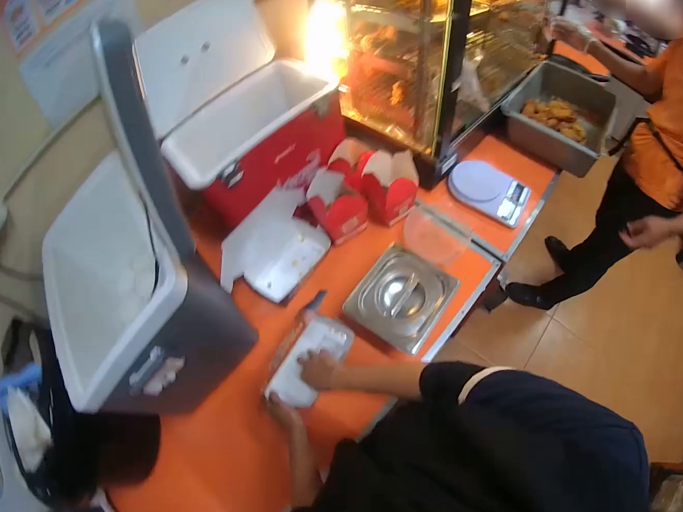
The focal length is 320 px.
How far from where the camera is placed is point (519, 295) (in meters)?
1.33

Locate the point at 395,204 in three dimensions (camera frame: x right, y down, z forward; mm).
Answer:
(115, -112, 676)

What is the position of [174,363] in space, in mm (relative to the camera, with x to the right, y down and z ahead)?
(-277, 168, 443)

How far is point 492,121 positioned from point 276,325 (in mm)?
846

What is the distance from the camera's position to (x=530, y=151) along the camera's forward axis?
85.1 centimetres

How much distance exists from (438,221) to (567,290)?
1123 mm

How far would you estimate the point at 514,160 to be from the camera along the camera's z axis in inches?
33.47

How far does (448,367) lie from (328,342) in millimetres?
322

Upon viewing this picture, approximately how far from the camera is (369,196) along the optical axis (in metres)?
0.73

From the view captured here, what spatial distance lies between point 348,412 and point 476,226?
0.54 metres

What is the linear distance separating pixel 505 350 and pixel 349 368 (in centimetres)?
106.4

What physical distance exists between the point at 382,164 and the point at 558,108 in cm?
73.8

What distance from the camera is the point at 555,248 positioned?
1418mm

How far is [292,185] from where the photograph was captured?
2.257 feet

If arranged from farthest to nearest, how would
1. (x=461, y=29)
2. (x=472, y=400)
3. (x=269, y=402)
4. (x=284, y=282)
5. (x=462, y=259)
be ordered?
(x=284, y=282) → (x=462, y=259) → (x=269, y=402) → (x=461, y=29) → (x=472, y=400)

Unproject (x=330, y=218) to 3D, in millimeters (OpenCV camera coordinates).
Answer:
(-24, -78, 670)

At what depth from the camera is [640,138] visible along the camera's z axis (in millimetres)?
543

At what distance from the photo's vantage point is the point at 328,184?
68.7cm

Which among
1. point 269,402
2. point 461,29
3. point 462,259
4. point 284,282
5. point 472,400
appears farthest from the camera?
point 284,282

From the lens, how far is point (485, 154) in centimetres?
84.0

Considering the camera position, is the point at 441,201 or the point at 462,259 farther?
the point at 441,201

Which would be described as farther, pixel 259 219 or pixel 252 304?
pixel 259 219
